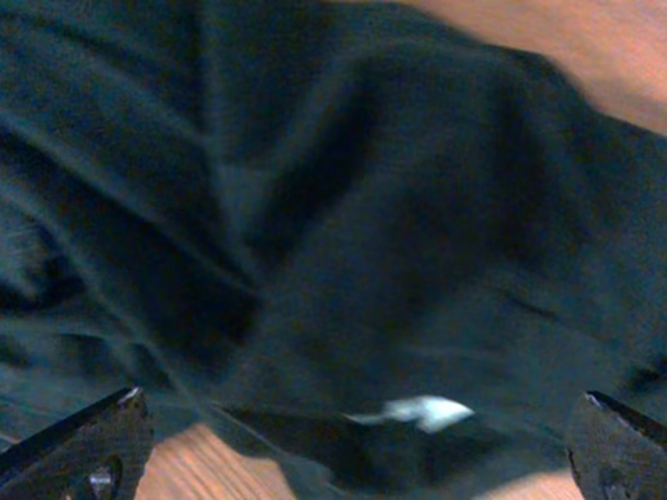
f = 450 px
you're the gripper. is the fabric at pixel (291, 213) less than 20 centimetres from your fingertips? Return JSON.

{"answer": true}

